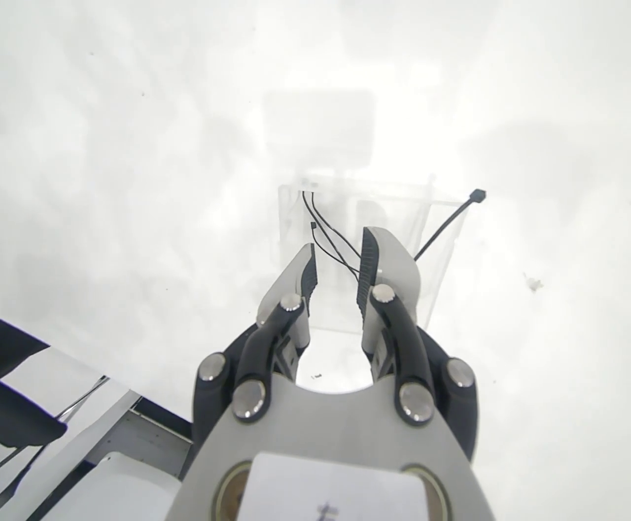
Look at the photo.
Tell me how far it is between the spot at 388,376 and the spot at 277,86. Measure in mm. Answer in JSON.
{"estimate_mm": 153}
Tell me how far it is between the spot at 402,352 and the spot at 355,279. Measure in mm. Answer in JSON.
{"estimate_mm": 109}
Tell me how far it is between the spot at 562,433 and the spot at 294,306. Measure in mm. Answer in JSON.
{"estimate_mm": 329}
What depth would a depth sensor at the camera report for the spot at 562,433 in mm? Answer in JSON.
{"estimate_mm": 221}
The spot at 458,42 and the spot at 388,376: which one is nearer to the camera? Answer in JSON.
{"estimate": "spot at 388,376"}
